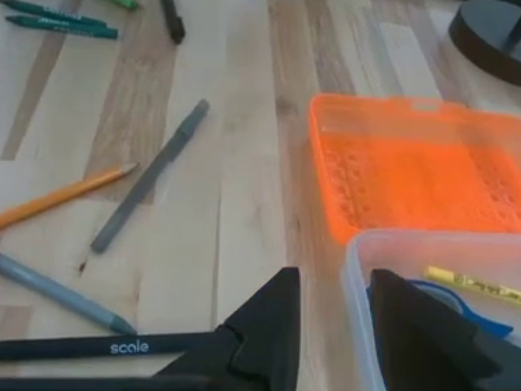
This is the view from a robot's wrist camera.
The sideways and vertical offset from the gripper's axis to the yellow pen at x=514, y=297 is 13.6 centimeters to the right and 10.4 centimeters down.
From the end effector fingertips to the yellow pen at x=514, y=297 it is 23.7 centimeters.
